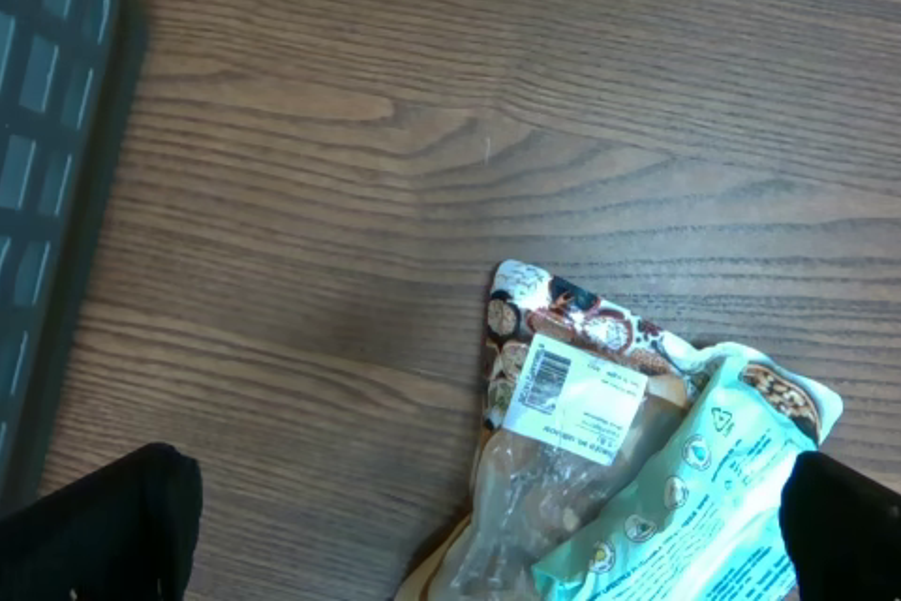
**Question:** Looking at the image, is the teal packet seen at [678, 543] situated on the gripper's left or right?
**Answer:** right

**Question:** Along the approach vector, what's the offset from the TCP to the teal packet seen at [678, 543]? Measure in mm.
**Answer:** 83

